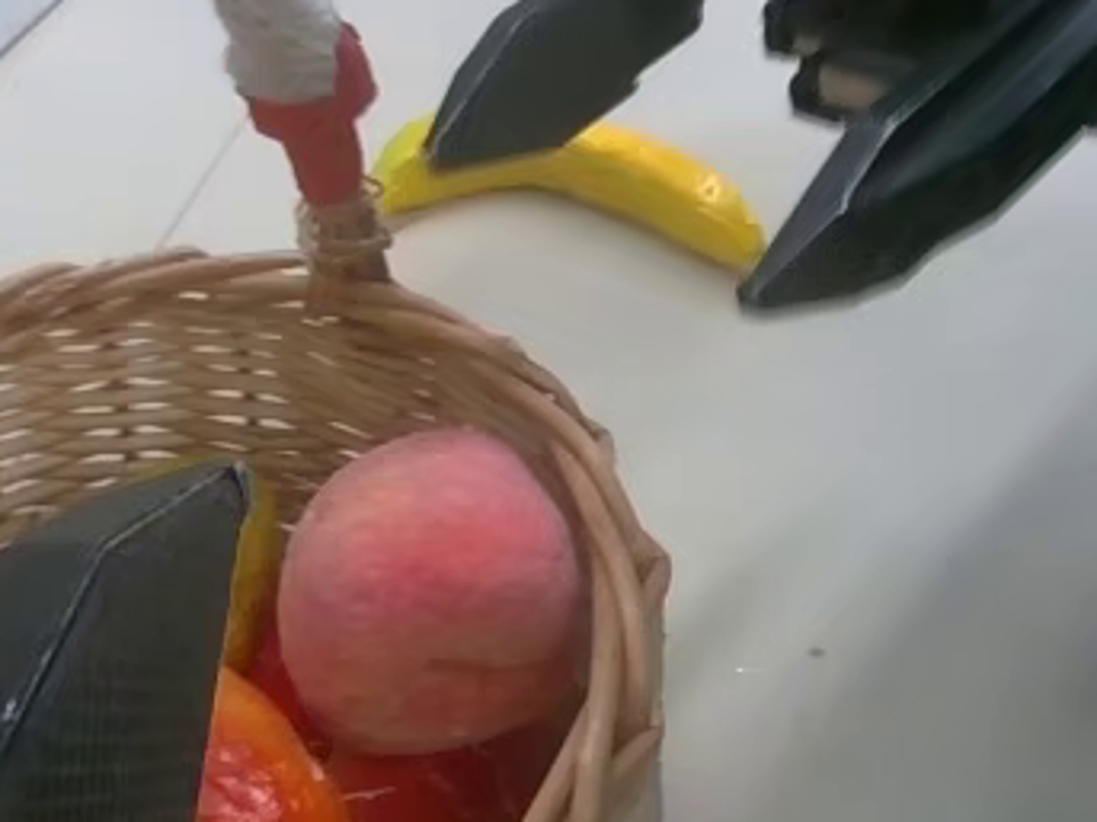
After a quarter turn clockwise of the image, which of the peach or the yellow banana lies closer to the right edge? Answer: the yellow banana
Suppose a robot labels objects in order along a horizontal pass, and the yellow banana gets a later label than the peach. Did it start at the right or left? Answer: left
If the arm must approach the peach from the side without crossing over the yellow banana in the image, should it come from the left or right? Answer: left
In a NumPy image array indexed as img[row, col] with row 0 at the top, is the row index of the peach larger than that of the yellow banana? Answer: yes
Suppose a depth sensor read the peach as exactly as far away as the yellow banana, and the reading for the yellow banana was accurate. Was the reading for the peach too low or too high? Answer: too high
